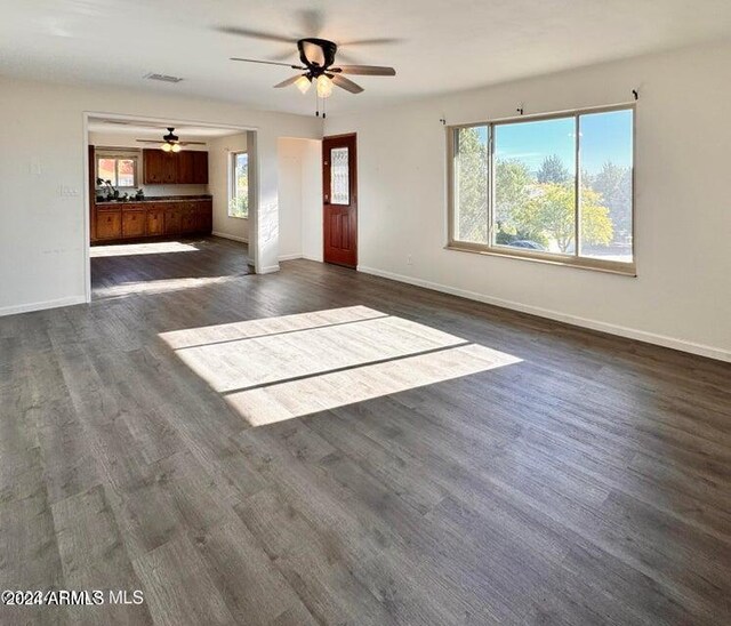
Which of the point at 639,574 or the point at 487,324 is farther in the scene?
the point at 487,324

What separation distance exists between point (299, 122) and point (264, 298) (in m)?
3.51

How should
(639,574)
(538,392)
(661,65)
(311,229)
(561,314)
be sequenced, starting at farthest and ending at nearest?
(311,229)
(561,314)
(661,65)
(538,392)
(639,574)

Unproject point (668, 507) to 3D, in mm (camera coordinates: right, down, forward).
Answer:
(1345, 864, 2254)

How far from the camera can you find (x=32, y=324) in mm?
5230

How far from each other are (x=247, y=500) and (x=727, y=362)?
13.2 ft

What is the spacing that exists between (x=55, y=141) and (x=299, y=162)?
434cm

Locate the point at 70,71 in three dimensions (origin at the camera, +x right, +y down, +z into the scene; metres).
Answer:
(-3.02, -2.47, 5.20)

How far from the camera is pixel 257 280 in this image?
300 inches

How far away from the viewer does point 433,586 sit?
1798mm

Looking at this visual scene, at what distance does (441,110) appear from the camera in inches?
255

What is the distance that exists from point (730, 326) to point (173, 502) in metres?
4.38

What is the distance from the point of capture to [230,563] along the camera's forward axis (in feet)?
6.23

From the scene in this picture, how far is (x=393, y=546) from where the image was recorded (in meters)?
2.01

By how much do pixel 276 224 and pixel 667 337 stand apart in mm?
5853

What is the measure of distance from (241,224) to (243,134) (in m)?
2.02

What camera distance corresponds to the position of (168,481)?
245 cm

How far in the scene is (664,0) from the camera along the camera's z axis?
322 cm

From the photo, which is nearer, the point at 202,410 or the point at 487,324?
the point at 202,410

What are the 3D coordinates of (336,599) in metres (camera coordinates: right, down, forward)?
(-0.10, 0.98, 1.74)

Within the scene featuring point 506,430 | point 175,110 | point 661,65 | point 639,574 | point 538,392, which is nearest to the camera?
point 639,574

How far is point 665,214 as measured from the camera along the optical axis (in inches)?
176

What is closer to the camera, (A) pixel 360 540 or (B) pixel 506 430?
(A) pixel 360 540
